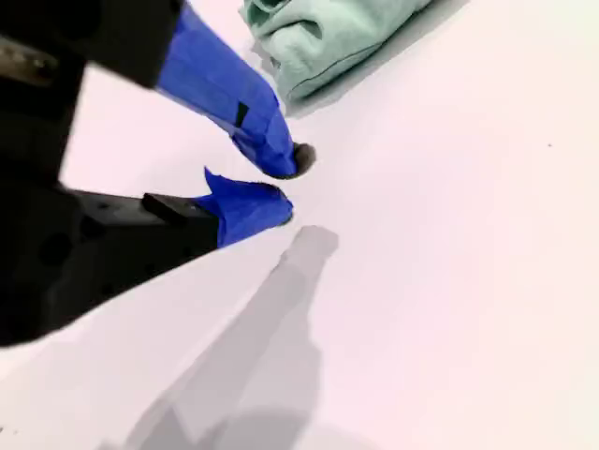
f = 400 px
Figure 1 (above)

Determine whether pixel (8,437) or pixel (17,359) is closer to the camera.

Pixel (8,437)

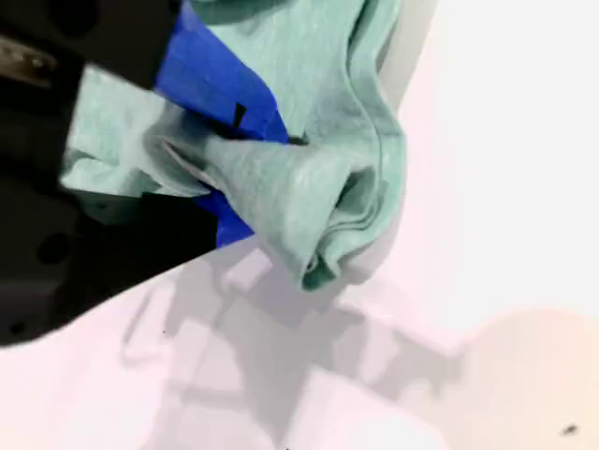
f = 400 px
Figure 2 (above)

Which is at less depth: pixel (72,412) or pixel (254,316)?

Pixel (254,316)

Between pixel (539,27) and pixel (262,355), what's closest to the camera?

Pixel (539,27)

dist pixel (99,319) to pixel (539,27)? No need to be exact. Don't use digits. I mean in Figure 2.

Twenty-one centimetres

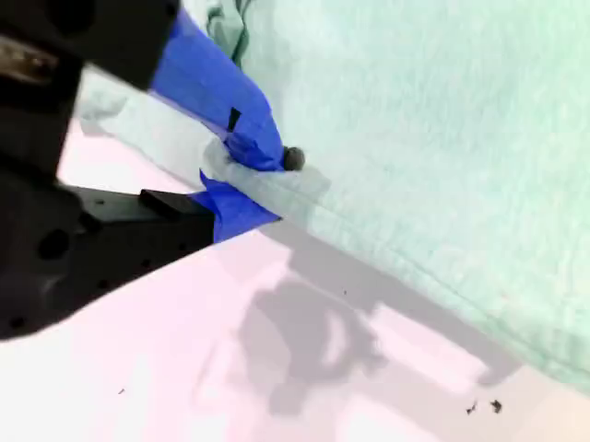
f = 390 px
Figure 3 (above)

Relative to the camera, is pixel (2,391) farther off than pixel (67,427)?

Yes

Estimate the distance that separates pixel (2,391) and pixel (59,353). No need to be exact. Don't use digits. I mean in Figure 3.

Six centimetres

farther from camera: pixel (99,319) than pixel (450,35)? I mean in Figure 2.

Yes

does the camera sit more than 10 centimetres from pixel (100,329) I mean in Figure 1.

Yes

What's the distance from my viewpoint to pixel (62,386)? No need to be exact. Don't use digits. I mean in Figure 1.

Seventeen centimetres

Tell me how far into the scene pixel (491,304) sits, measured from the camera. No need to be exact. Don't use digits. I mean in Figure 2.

Eleven centimetres

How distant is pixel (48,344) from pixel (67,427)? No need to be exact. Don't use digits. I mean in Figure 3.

Five centimetres

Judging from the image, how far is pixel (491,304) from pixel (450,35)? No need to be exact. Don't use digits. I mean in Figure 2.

Nine centimetres

